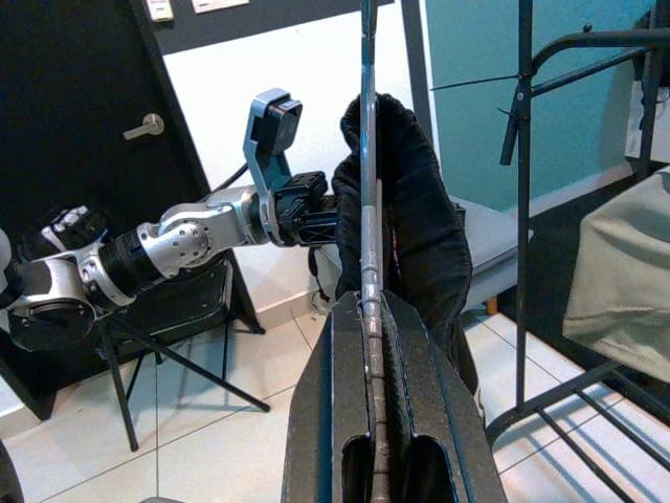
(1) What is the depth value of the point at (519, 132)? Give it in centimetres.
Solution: Roughly 69.5 centimetres.
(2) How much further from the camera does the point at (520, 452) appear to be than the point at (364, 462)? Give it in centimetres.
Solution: My estimate is 84.3 centimetres.
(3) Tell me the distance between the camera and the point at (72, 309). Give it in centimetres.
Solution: The depth is 33.7 centimetres.
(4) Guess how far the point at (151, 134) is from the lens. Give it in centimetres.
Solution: Its depth is about 107.9 centimetres.
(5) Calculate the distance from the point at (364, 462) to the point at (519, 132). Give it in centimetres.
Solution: 73.1 centimetres
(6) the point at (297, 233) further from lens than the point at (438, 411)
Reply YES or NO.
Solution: YES
